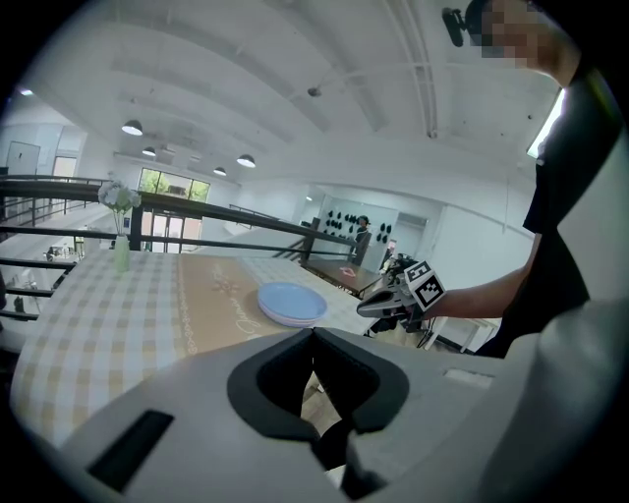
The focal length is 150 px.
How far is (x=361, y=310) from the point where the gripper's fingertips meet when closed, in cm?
25.2

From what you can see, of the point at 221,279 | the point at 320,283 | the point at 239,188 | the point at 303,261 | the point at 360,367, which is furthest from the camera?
the point at 239,188

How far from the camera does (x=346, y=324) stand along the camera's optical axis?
0.527m

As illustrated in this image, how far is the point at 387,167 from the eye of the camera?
9.391 feet

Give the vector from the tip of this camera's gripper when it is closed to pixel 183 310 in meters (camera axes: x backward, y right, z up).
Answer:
(-0.205, -0.365, -0.105)

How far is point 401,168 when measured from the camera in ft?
8.801

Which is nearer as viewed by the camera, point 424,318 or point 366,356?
point 366,356

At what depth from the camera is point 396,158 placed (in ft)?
8.836

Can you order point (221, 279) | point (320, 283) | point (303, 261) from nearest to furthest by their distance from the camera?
point (221, 279), point (320, 283), point (303, 261)

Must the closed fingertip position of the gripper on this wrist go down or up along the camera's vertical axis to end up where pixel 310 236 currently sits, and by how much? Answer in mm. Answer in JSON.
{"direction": "up", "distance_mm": 225}

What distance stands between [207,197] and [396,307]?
6731mm

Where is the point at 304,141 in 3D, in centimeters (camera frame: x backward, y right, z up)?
(-377.5, -27.9, 328.7)

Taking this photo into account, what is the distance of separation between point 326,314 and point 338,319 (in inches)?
1.97

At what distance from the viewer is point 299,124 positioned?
3.123 m

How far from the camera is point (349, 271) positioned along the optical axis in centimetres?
152.2

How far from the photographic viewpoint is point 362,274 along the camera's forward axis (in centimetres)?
156.4

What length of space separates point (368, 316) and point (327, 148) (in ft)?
14.355

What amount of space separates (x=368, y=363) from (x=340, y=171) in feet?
13.538

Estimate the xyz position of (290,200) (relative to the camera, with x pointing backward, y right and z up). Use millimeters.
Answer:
(-4630, -753, 1702)

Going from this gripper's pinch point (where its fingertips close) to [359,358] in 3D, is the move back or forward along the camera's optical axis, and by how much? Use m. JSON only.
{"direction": "back", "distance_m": 0.045}

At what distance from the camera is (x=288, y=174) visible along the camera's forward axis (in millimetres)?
4299

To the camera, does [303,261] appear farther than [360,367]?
Yes

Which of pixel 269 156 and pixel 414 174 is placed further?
pixel 269 156

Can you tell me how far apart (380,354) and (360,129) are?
447.0cm

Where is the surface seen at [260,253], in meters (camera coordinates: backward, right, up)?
(-1.209, -0.443, -0.005)

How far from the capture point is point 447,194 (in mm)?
2153

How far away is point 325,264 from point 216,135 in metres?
5.049
